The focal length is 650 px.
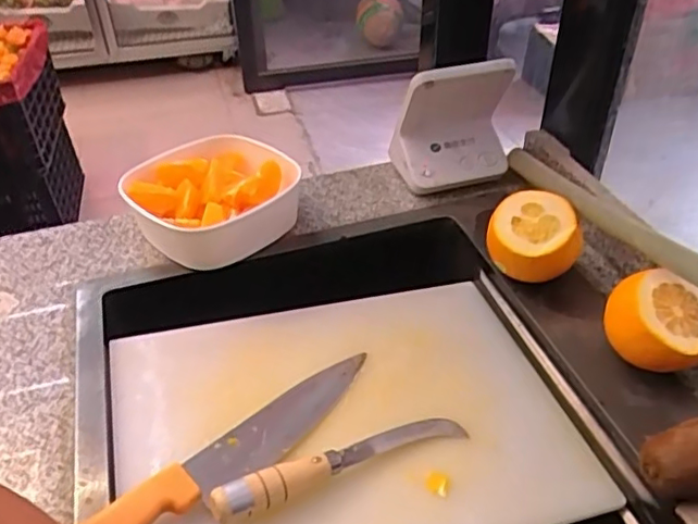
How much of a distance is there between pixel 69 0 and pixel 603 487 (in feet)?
8.87

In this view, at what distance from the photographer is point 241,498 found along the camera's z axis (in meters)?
0.44

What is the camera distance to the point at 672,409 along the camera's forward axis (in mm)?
491

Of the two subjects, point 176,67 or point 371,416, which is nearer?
point 371,416

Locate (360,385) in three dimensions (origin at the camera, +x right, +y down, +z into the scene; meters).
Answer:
(0.010, 0.107, 0.561)

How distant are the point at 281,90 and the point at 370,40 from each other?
47.1 cm

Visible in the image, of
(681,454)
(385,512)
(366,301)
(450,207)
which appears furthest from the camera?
(450,207)

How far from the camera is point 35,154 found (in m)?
1.72

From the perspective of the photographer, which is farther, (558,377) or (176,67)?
(176,67)

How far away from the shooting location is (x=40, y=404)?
0.52 meters

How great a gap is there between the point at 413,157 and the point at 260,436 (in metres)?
0.36

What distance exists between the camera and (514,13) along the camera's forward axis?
2.67 meters

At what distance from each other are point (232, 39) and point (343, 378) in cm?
235.7

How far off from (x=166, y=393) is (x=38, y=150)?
4.649 feet

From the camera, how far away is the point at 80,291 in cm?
61.4

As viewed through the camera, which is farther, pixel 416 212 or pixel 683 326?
pixel 416 212

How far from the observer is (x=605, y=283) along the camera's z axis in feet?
2.00

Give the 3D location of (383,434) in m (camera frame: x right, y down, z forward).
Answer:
(0.027, 0.135, 0.506)

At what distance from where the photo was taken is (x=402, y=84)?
2.59 meters

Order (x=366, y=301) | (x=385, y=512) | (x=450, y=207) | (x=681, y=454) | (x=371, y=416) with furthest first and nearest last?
1. (x=450, y=207)
2. (x=366, y=301)
3. (x=371, y=416)
4. (x=385, y=512)
5. (x=681, y=454)

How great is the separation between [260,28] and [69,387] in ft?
7.82

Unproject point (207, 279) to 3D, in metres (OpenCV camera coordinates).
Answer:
(-0.139, 0.018, 0.635)

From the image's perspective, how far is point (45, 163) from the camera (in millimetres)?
1810
